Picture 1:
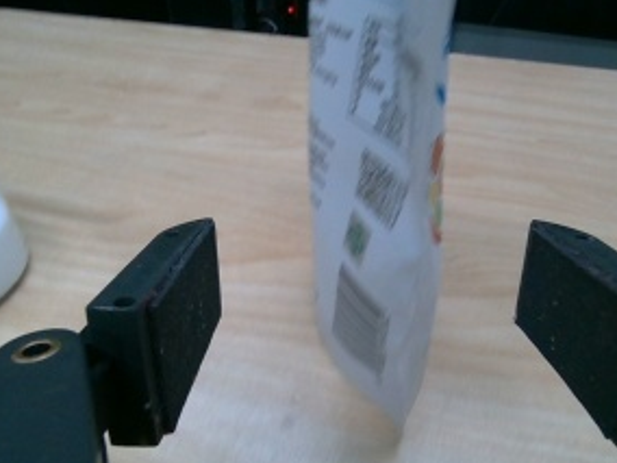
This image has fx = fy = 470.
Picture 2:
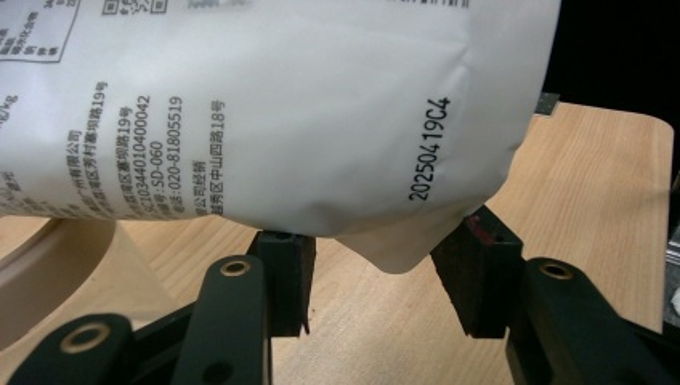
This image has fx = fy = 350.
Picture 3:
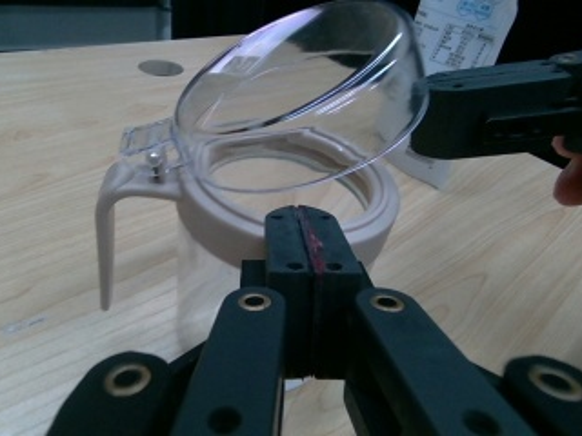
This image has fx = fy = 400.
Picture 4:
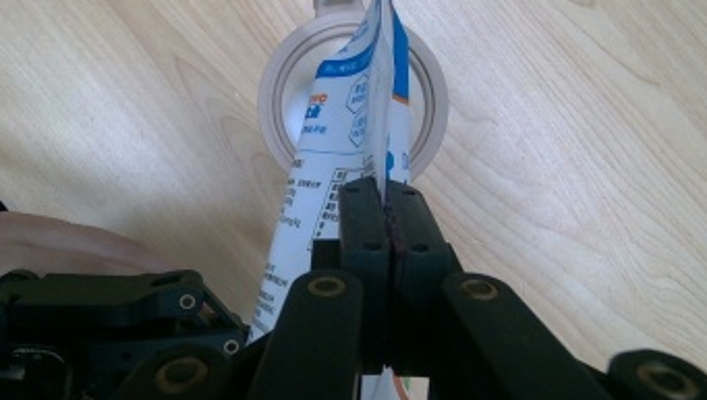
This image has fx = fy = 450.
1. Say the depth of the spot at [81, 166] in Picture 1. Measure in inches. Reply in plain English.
Its depth is about 11.7 inches.
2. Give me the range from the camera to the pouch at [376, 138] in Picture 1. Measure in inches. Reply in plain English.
It's roughly 4.8 inches from the lens.
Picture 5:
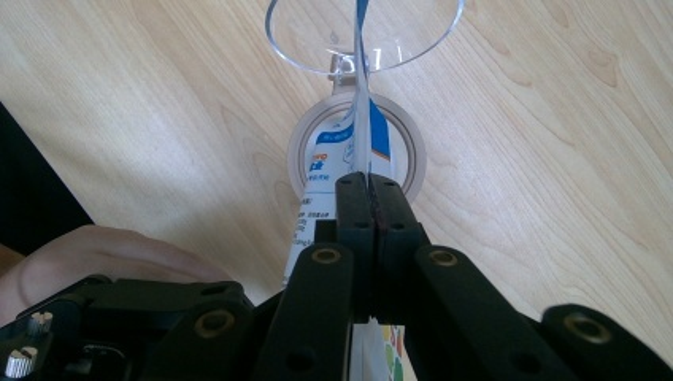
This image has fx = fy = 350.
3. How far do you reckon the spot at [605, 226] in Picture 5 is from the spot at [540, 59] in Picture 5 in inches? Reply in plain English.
Roughly 6.1 inches in a straight line.
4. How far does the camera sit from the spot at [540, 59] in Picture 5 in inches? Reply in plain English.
The camera is 11.6 inches from the spot at [540, 59] in Picture 5.
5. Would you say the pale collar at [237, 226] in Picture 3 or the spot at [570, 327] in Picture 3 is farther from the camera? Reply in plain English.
the spot at [570, 327] in Picture 3
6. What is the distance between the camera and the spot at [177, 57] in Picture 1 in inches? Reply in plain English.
Maybe 18.1 inches.
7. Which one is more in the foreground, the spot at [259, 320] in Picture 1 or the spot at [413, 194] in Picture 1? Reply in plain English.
The spot at [413, 194] in Picture 1, it seems.
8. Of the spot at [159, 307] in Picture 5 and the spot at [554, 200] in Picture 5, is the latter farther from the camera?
yes
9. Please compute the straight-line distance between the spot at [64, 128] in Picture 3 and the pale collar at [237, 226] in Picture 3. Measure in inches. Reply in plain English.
That's roughly 10.7 inches.
